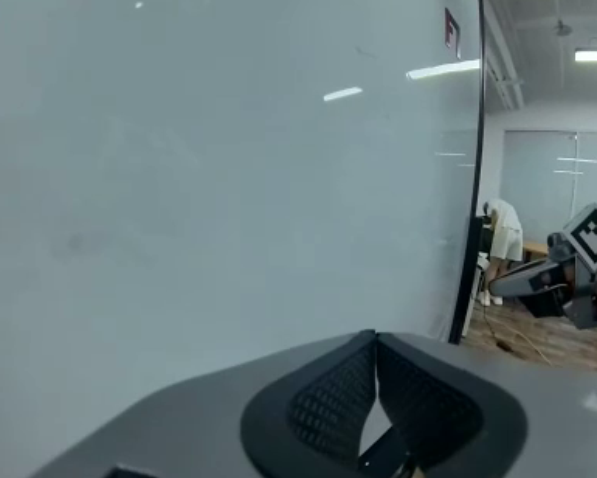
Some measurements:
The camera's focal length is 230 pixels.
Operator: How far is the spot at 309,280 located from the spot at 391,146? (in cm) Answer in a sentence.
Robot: From the spot at 309,280 to the spot at 391,146 it is 11.7 centimeters.
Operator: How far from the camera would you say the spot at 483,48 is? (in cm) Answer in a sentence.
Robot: The distance between the lens and the spot at 483,48 is 24.6 centimeters.
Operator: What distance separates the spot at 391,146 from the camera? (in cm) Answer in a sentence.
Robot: From where the picture was taken, the spot at 391,146 is about 16.1 centimeters away.
